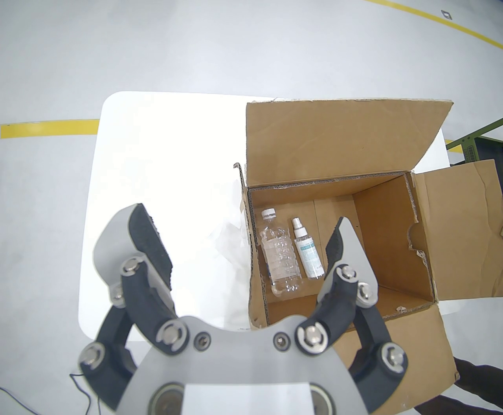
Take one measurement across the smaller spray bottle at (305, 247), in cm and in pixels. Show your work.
Physical size: about 14.0 cm
Edges: (295, 217), (317, 278)
Size in the image = sqrt((317 - 295)^2 + (278 - 217)^2) = 65 px
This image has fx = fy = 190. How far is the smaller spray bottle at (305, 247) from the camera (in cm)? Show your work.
Depth = focal length * physical size / size in the image = 190 * 14.0 / 65 = 40.9 cm
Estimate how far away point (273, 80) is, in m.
1.246
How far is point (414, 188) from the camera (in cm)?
32.1
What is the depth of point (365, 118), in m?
0.239
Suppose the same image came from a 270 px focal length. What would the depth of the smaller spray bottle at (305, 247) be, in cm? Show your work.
Depth = focal length * physical size / size in the image = 270 * 14.0 / 65 = 58.2 cm
